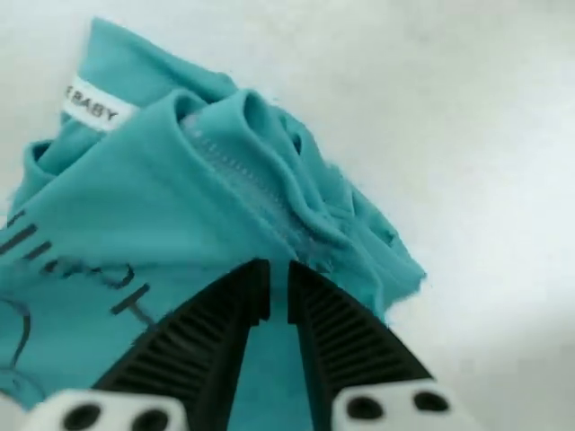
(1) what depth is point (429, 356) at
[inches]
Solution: ~7.2in.
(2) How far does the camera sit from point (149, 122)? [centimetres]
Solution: ~11.6cm.
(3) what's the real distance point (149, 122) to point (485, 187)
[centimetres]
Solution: ~11.8cm.
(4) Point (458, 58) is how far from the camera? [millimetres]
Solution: ~131mm.
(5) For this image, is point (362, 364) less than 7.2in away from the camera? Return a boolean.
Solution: True
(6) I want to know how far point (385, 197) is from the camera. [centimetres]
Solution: ~15.2cm.
